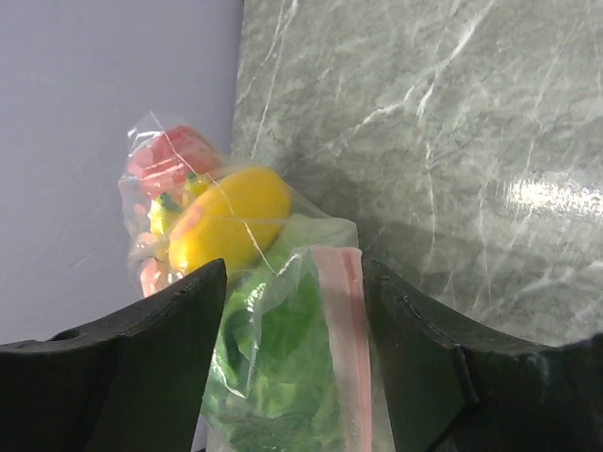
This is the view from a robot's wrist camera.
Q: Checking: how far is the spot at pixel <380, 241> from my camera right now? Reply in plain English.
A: It's about 0.272 m away.
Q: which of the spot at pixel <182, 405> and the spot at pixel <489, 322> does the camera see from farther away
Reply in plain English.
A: The spot at pixel <489, 322> is more distant.
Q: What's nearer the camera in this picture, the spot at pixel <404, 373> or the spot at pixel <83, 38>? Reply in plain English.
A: The spot at pixel <404, 373>, by the look of it.
